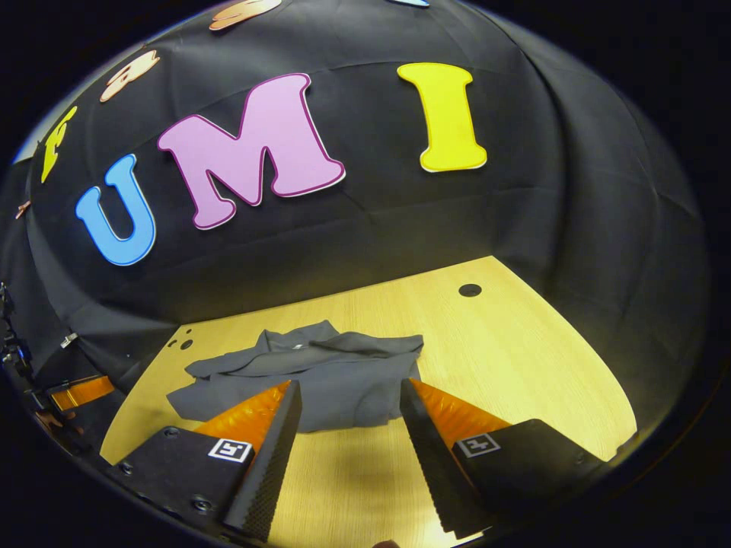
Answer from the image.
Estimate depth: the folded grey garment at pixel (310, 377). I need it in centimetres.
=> 37.6 centimetres
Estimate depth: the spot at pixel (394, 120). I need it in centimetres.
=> 38.5 centimetres
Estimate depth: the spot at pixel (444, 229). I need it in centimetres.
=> 56.4 centimetres
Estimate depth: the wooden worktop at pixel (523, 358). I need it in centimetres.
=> 29.9 centimetres
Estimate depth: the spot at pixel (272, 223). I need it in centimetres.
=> 48.8 centimetres
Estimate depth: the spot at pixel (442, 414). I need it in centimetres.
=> 9.7 centimetres
